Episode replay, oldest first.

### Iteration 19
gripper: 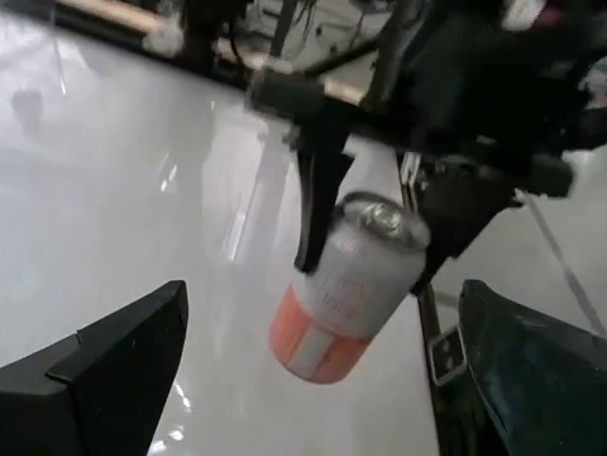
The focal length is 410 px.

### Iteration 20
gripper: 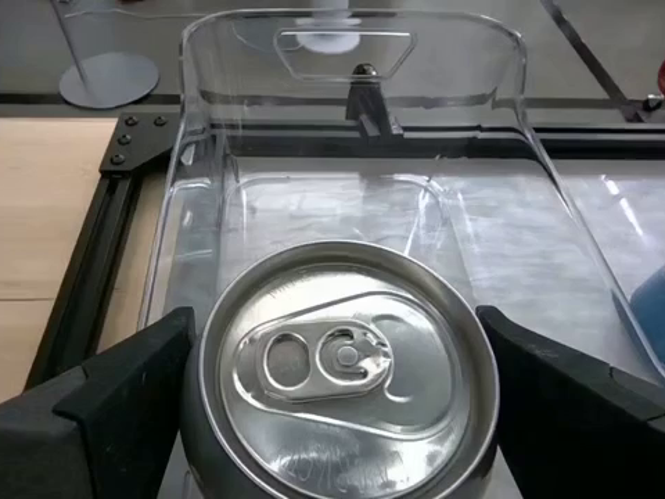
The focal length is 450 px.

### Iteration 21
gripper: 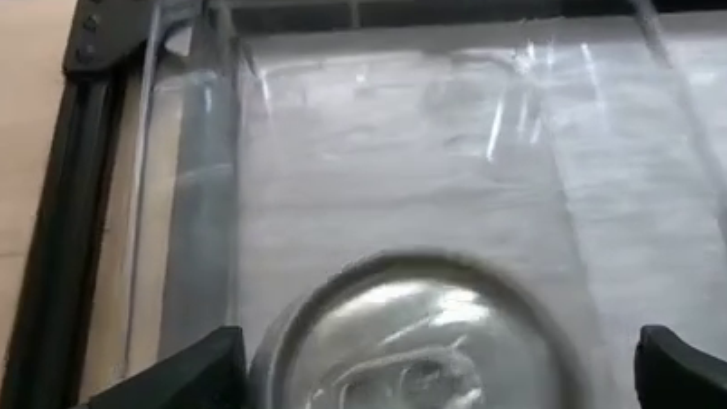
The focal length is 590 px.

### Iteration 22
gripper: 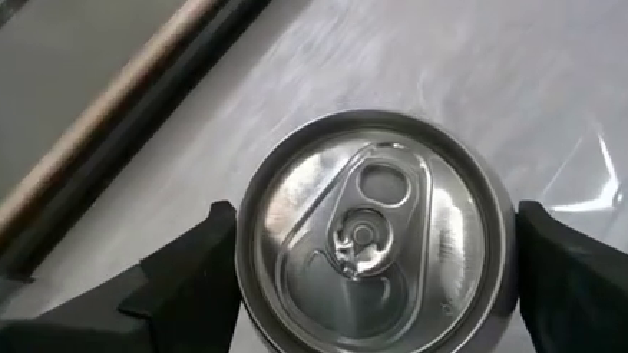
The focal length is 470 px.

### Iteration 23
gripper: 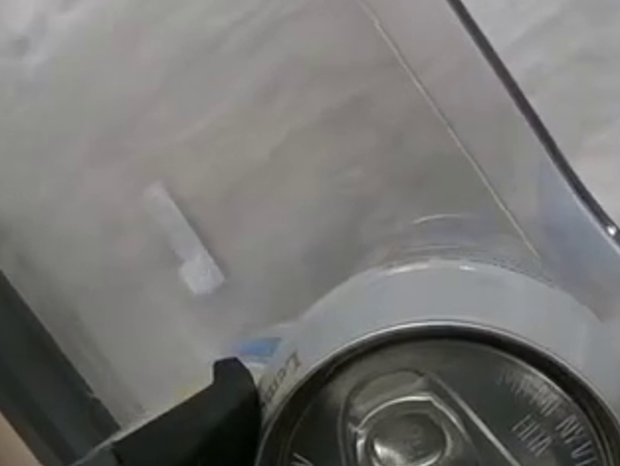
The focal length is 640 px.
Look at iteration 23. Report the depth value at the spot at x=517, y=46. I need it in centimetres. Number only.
20.7
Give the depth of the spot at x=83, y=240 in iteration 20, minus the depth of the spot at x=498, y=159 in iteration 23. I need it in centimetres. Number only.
5.0
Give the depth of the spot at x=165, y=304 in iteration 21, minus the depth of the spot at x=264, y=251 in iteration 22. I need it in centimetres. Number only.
15.2
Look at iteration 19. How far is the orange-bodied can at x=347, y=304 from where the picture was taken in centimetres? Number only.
23.0
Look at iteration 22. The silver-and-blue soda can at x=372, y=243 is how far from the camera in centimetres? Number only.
9.7
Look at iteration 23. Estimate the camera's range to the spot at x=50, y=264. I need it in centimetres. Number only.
24.7
